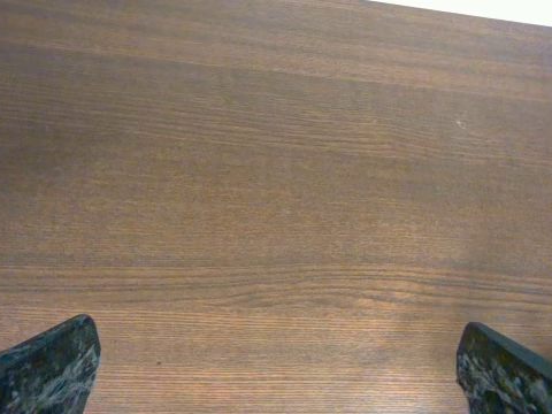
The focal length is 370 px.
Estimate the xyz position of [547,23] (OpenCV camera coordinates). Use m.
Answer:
(0.413, -0.279, 0.550)

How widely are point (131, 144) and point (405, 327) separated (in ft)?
1.087

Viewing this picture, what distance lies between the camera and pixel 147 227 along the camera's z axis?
36.1cm

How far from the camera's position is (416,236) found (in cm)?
39.3

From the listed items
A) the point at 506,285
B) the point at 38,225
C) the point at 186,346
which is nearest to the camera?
the point at 186,346

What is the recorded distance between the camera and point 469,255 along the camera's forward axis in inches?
15.41

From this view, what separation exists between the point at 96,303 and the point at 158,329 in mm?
59

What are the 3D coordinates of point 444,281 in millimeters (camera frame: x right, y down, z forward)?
(173, 76, 377)

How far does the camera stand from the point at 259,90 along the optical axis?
17.32 inches

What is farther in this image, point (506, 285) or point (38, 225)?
point (506, 285)

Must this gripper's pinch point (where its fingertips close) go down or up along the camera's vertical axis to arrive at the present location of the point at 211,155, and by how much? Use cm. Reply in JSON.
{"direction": "up", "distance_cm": 8.8}

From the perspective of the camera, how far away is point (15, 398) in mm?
66

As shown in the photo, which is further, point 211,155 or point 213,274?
point 211,155

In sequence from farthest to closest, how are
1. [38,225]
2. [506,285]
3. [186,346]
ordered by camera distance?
[506,285] > [38,225] > [186,346]

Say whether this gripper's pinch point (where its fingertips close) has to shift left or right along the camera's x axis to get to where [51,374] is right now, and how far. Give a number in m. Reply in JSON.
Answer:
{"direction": "left", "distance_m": 0.047}

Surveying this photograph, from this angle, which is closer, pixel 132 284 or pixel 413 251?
pixel 132 284

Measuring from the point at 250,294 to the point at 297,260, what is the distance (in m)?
0.057

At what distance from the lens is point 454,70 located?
493 millimetres

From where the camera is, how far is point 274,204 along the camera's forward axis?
387 millimetres

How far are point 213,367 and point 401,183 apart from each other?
0.272m

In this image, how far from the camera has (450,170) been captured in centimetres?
43.0

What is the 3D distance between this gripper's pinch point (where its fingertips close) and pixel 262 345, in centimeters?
25.5

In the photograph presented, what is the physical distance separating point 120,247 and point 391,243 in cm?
26.8

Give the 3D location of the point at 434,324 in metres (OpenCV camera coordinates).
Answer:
(0.154, 0.115, 0.358)

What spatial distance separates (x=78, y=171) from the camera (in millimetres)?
374

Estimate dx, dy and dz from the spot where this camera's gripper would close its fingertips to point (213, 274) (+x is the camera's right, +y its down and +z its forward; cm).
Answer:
(-6.0, 2.9, 25.7)

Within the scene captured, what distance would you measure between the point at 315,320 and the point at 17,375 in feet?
0.991
